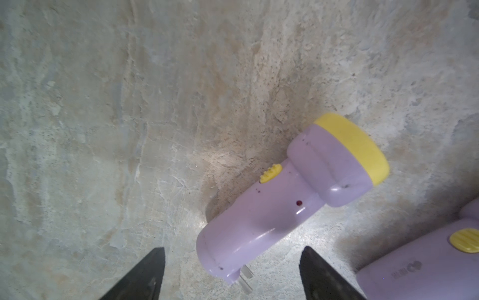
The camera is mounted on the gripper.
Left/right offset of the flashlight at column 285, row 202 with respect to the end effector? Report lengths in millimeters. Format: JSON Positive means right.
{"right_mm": 30}
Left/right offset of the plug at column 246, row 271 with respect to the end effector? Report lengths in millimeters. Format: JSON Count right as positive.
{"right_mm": 13}
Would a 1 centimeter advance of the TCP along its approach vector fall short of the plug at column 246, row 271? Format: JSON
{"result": true}
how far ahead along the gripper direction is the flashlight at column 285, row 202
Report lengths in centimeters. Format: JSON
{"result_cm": 1.2}
